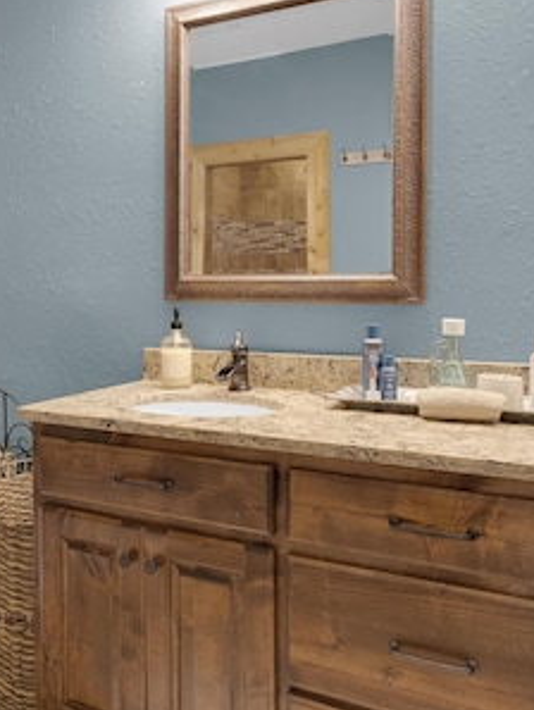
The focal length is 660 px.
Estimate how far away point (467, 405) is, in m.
1.32
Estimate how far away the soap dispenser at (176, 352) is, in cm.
177.0
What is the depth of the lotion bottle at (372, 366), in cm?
151.2
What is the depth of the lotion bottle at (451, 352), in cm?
151.0
